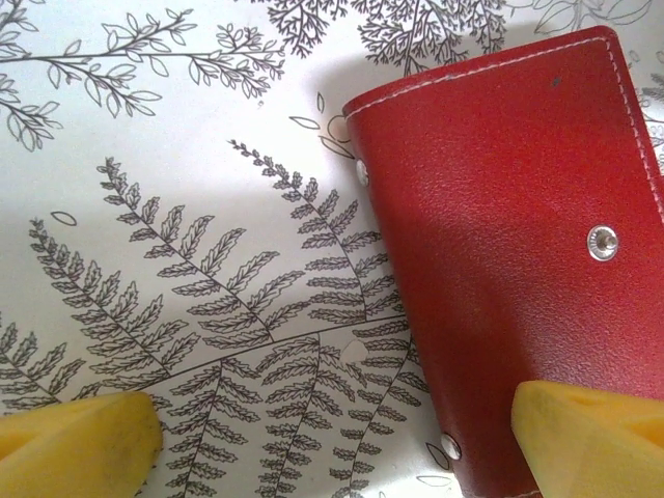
In this wrist-cam shot, is the red card holder @ (499, 156) on the left or the right side of the fingers? Reply in plain English. Answer: Hmm, right.
How deep is the red card holder @ (499, 156) relative to the fingertips, in the gripper's pointing direction? Reply in plain English. Answer: 1.1 in.
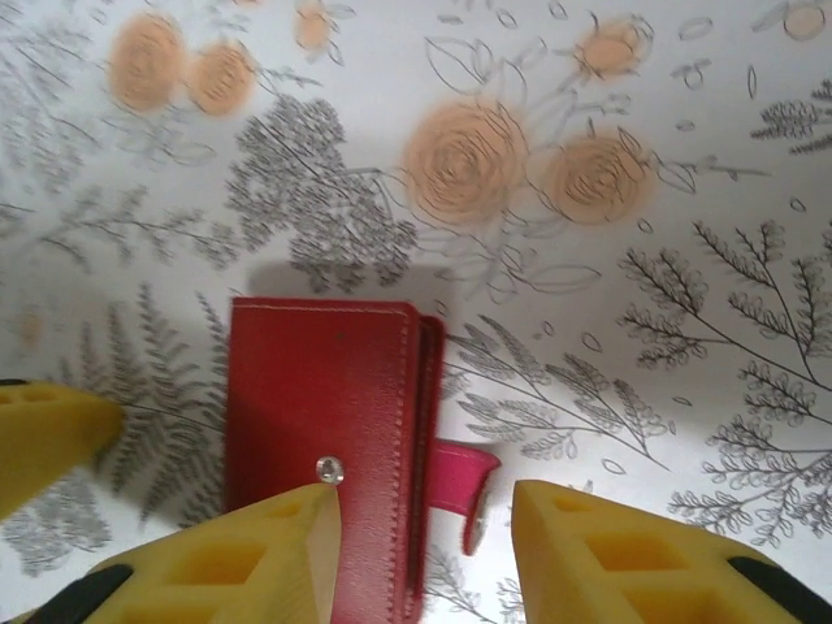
In this wrist-cam shot, is the card holder @ (333, 380) on the left or the right side of the fingers? Reply in plain English. Answer: Hmm, left.
How deep is the card holder @ (333, 380) relative to the fingertips, in the gripper's pointing direction? Reply in plain English. Answer: 2.5 in.
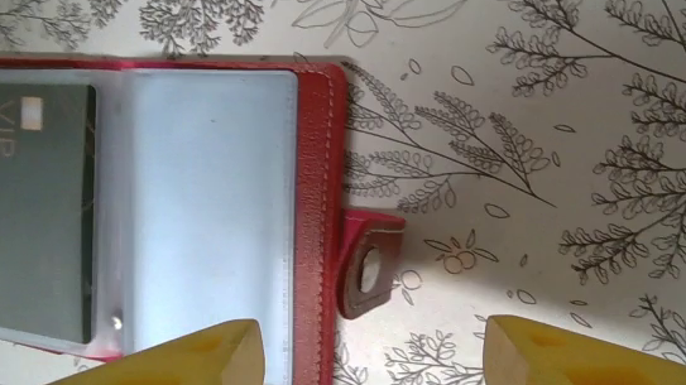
In this wrist-cam shot, is the red card holder @ (320, 290) on the left or the right side of the fingers? Reply in plain English. Answer: Hmm, left.
How deep is the red card holder @ (320, 290) relative to the fingertips, in the gripper's pointing direction? Reply in plain English. Answer: 1.6 in.
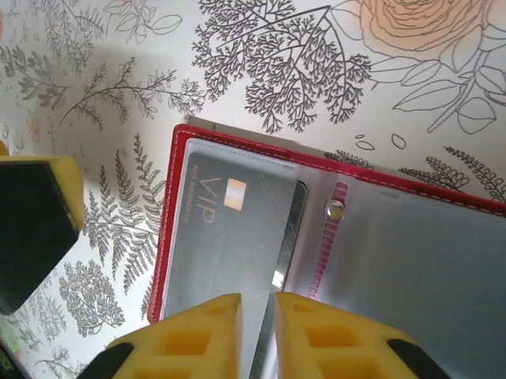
In this wrist-cam shot, is the card holder @ (398, 252) on the left or the right side of the fingers? Reply in plain English. Answer: Hmm, right.
How deep is the card holder @ (398, 252) relative to the fingertips, in the gripper's pointing direction? Reply in plain English. Answer: 0.3 in.
